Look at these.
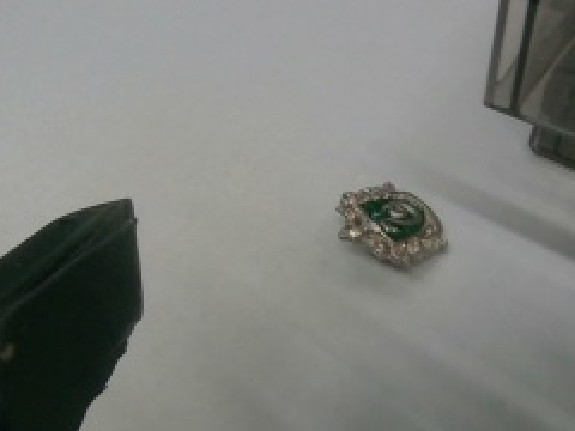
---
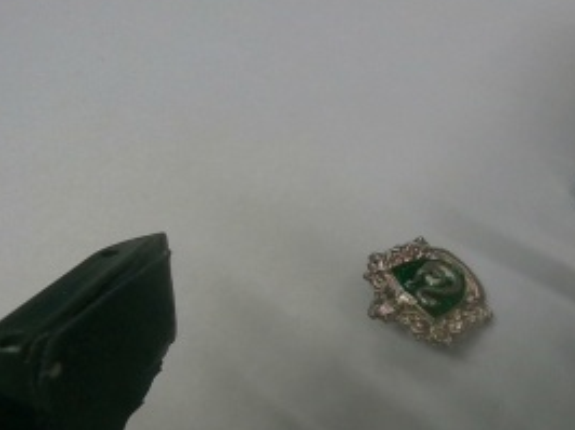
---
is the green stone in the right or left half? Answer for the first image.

right

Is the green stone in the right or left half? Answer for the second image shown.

right

